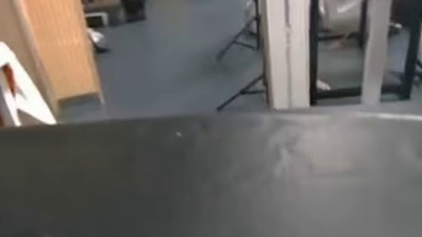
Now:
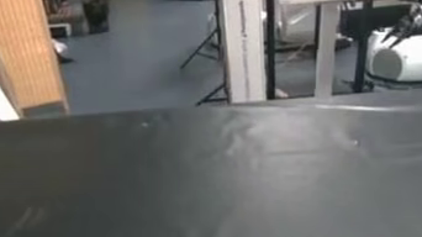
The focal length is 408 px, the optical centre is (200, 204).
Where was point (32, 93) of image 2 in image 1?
[68, 84]
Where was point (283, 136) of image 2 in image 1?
[339, 153]
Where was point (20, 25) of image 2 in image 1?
[56, 16]
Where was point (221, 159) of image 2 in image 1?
[267, 181]
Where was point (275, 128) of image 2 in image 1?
[330, 143]
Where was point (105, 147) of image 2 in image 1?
[135, 161]
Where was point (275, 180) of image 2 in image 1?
[333, 211]
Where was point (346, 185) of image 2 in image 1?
[421, 222]
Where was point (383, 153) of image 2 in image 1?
out of view
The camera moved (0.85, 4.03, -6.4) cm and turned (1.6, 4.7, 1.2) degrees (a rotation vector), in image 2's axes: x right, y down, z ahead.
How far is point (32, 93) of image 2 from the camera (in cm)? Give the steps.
Match in image 1: (68, 84)
Lens distortion: small
Without the rotation = (68, 84) rotated by (-1.6, -4.7, -1.2) degrees = (29, 96)
Parallax in x = 29 - 32 = -3 px, too small to triangulate
Depth by eye: about 264.9 cm
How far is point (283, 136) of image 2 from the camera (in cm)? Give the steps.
Match in image 1: (339, 153)
Lens distortion: small
Without the rotation = (339, 153) rotated by (-1.6, -4.7, -1.2) degrees = (301, 163)
Parallax in y = 163 - 136 = 27 px
Pixels from centre = 163 - 204 = -41 px
Depth = (focal length * move down - pixels from centre * move ahead) / parallax = (408 * 4.03 - (-41) * (-6.4)) / 27 = (1644.24 - 262.4) / 27 = 1381.84 / 27 = 51.2 cm
